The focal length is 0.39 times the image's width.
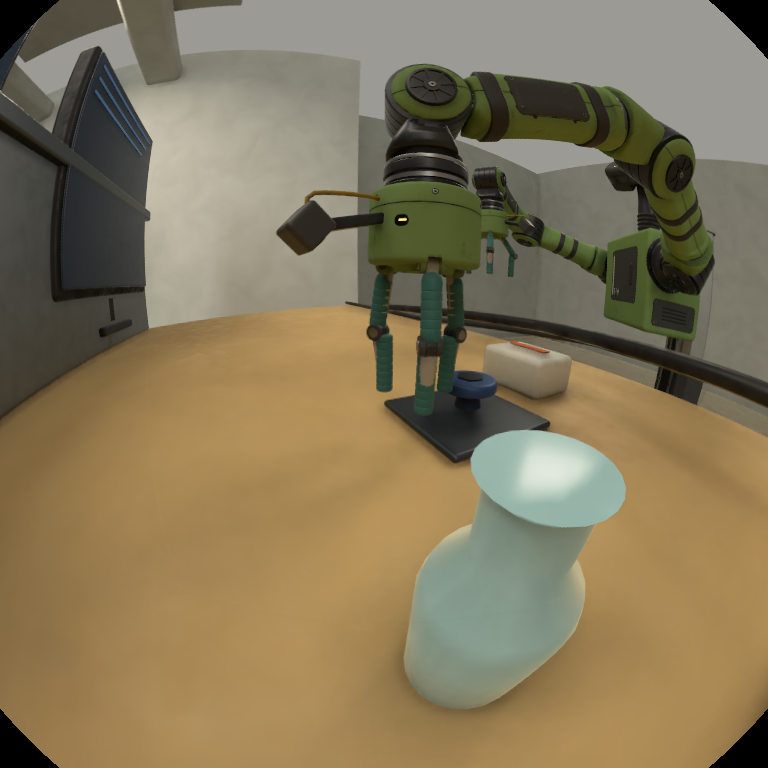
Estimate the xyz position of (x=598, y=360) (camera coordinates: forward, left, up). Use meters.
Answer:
(4.065, -3.486, 0.382)

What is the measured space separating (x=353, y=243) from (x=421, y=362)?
2771 millimetres

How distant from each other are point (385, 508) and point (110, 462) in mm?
247

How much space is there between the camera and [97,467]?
17.6 cm

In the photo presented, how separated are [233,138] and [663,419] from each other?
3165 mm

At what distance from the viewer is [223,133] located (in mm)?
1748

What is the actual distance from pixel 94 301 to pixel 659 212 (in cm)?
130.6

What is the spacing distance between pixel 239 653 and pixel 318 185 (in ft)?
9.766

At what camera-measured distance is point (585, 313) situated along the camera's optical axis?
15.384 feet

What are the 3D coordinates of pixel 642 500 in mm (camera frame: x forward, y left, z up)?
(150, -186, -84)

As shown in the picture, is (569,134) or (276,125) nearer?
(569,134)

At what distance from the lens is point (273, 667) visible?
0.075m

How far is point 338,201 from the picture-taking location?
2.427 meters

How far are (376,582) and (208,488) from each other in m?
0.134

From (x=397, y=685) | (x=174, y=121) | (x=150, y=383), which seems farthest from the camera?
(x=174, y=121)

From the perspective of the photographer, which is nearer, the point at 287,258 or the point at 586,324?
the point at 287,258

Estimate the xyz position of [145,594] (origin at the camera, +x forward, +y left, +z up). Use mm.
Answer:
(91, 118, -104)

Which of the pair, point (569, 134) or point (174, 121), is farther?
point (174, 121)

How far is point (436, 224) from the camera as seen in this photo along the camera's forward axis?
16.5cm

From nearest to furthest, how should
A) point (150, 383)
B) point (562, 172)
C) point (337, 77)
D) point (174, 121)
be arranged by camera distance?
point (150, 383)
point (174, 121)
point (337, 77)
point (562, 172)

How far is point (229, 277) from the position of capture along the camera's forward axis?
224.9 cm

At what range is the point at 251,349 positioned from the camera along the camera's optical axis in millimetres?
593

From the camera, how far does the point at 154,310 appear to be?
2024 millimetres
